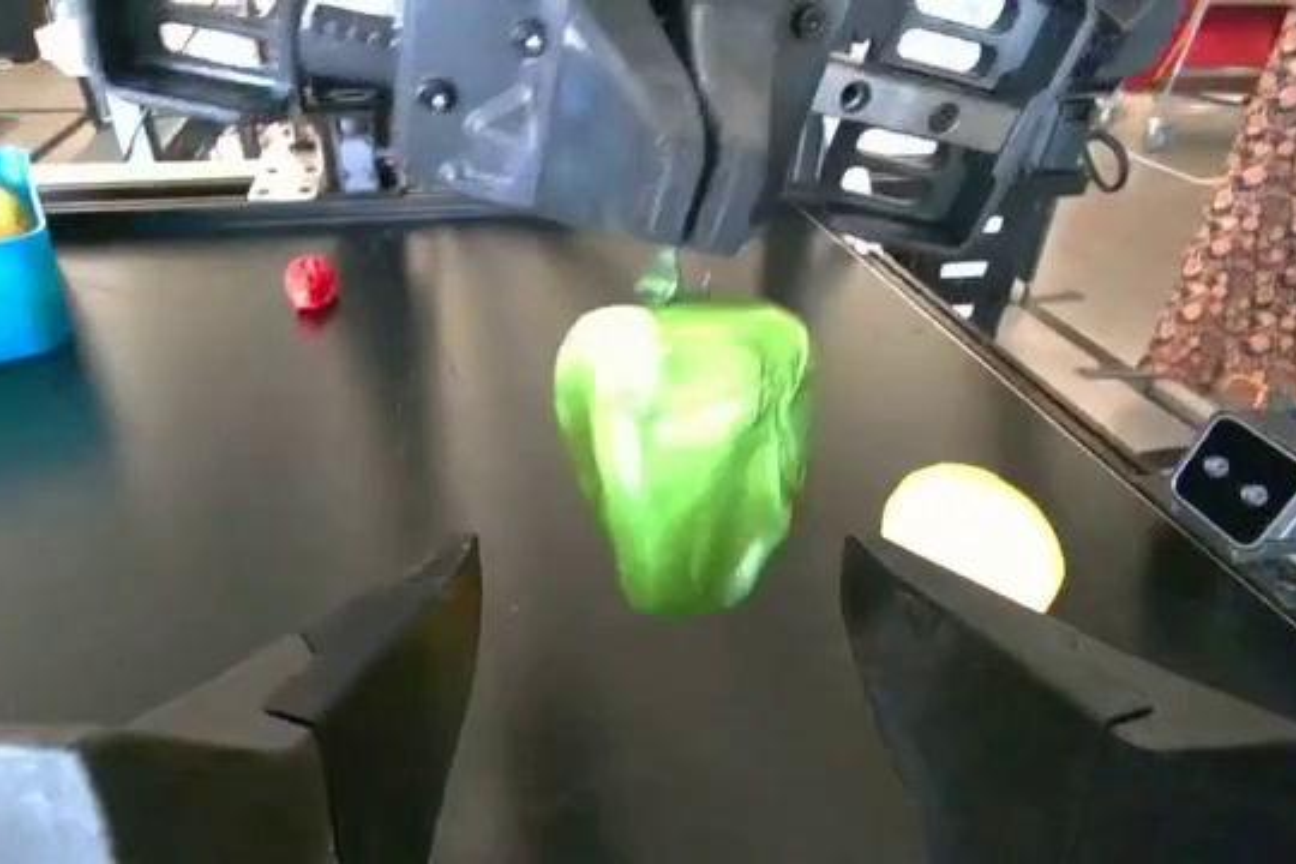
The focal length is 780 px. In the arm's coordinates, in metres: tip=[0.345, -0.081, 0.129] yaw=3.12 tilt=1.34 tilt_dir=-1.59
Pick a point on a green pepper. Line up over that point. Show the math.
Green pepper: at (682, 397)
Going straight down, the gripper lands at: (672, 574)
Gap right in the image ≈ -0.001 m
Gap up in the image ≈ -0.001 m
Image right, in the arm's axes = (cos(yaw), sin(yaw)) = (cos(3.12), sin(3.12)) = (-1.000, 0.022)
Image up, in the arm's axes = (-sin(yaw), cos(yaw)) = (-0.022, -1.000)
Move = gap right × image right + gap up × image up = -0.001 × (-1.000, 0.022) + (-0.001) × (-0.022, -1.000) = (0.001, 0.001) m
Goal = tip + move = (0.345, -0.081) + (0.001, 0.001) = (0.346, -0.080) m
Length of the move = √(0.001² + 0.001²) = 0.001 m
Lined up to begin with (within 0.02 m)? 0.001 < 0.02, so yes
